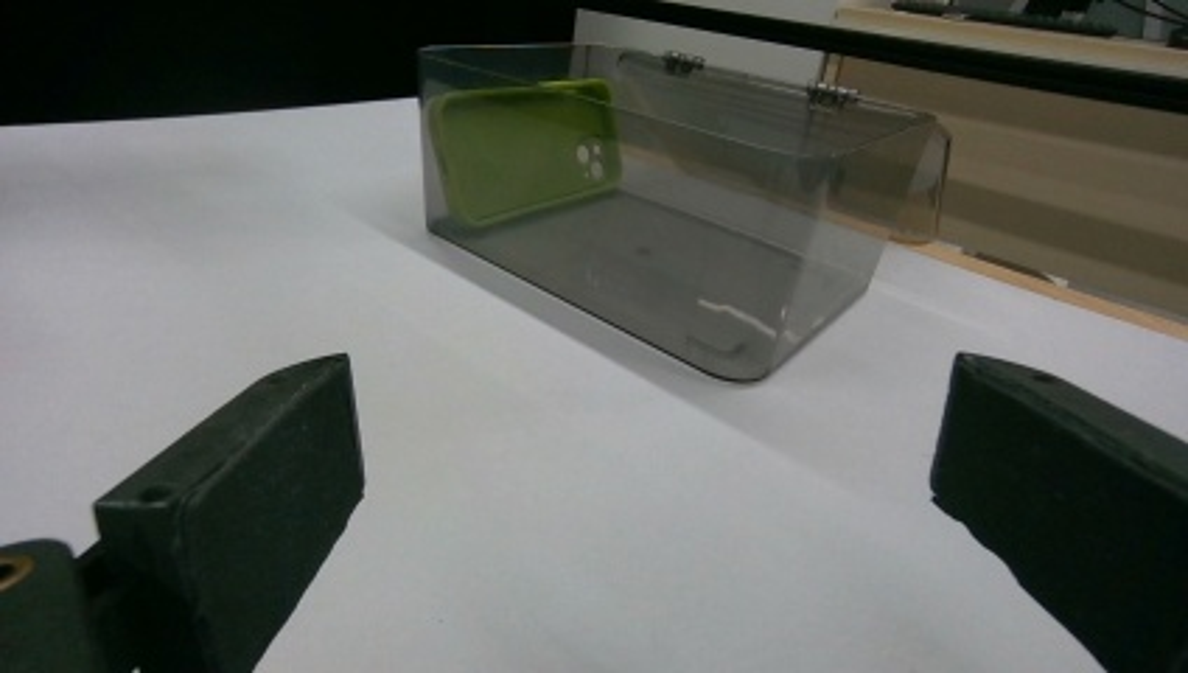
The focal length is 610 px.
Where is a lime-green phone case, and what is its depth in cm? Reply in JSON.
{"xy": [525, 150], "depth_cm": 28.1}
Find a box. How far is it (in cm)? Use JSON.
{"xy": [690, 192], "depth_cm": 23.3}
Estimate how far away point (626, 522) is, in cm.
18.8
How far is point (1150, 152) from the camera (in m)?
1.064
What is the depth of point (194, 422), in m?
0.205
